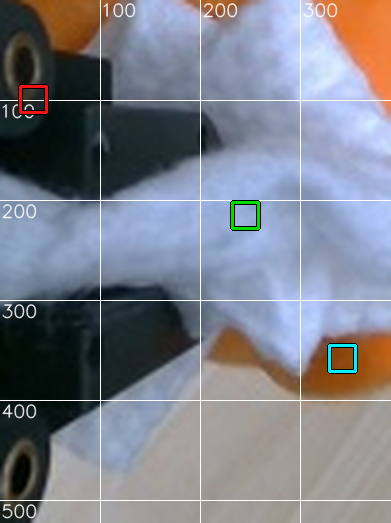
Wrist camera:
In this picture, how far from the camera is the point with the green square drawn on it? 0.086 metres, roughly.
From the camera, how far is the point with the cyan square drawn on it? 0.124 metres, roughly.
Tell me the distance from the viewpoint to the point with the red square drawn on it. Approximately 0.069 metres.
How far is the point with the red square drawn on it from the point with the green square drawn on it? It comes to 0.027 metres.
